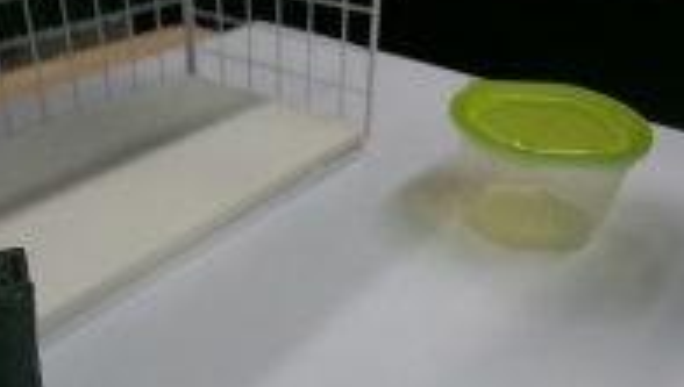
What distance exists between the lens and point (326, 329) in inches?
12.92

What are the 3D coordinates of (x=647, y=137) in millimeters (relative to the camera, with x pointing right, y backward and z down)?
(152, -381, -27)

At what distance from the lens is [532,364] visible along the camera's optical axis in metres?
0.315

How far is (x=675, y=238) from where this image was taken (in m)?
0.415

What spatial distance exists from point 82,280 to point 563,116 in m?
0.259

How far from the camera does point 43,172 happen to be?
1.351 feet

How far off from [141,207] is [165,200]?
0.044 feet

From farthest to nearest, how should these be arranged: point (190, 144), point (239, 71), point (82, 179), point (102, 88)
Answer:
point (239, 71)
point (102, 88)
point (190, 144)
point (82, 179)

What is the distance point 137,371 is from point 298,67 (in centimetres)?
36.7

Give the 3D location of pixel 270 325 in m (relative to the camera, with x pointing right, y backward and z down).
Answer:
(-0.031, -0.328, 0.058)

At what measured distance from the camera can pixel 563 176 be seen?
0.376 metres

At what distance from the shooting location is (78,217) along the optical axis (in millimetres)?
373

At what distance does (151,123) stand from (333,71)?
0.187 metres

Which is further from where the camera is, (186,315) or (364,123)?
(364,123)

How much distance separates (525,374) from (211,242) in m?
0.168

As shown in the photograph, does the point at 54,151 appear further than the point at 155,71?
No

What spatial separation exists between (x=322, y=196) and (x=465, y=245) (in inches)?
3.48

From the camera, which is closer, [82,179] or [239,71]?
[82,179]

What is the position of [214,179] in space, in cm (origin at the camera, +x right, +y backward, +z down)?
(-7.0, -41.7, -0.7)

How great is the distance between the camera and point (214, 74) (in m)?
0.591

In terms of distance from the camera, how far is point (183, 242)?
36.7 centimetres

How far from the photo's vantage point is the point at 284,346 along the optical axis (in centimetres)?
31.5

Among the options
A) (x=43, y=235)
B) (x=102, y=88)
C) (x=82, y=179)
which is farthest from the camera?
(x=102, y=88)
